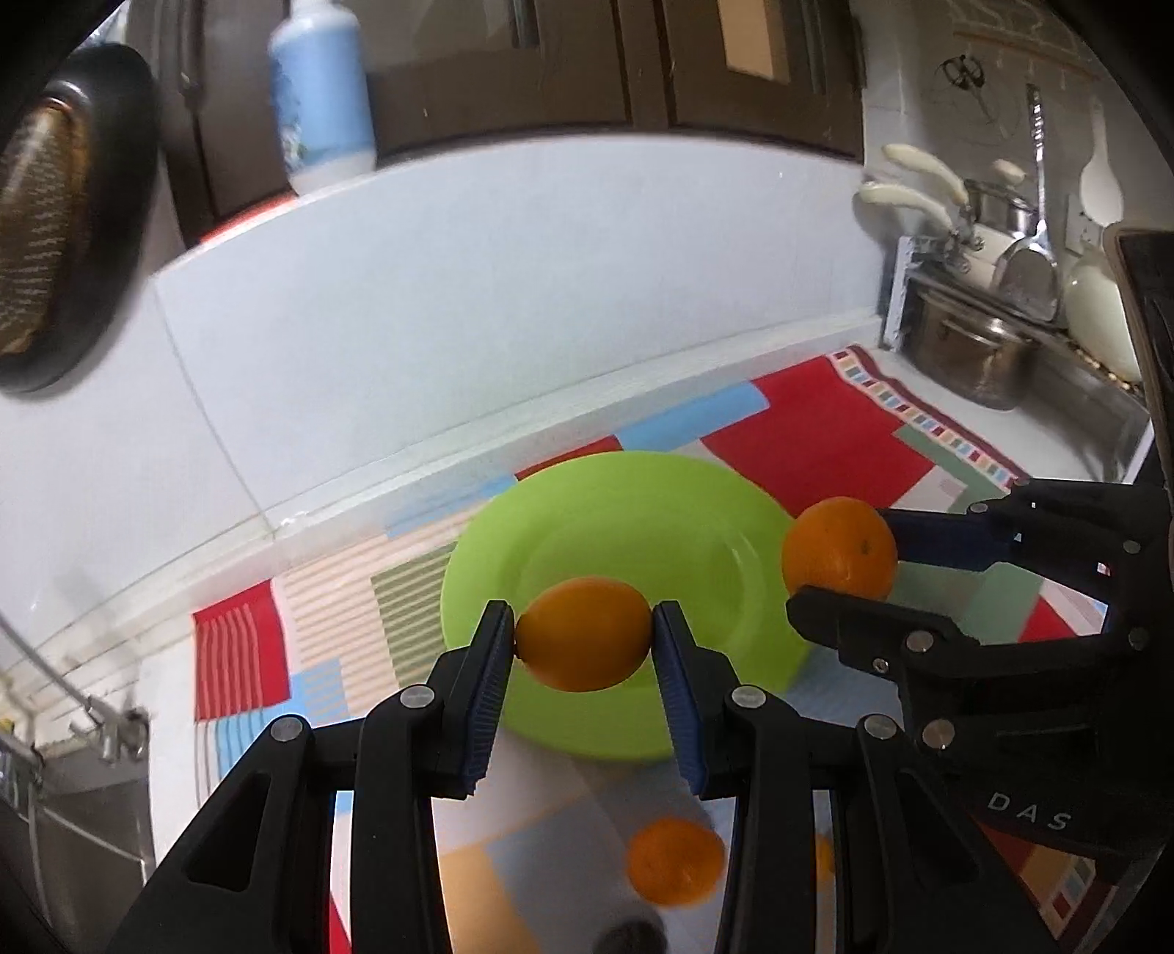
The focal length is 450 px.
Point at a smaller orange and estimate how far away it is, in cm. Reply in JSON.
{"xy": [582, 632], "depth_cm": 10.6}
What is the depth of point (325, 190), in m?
0.18
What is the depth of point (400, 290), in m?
0.24
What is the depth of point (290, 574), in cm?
27.8
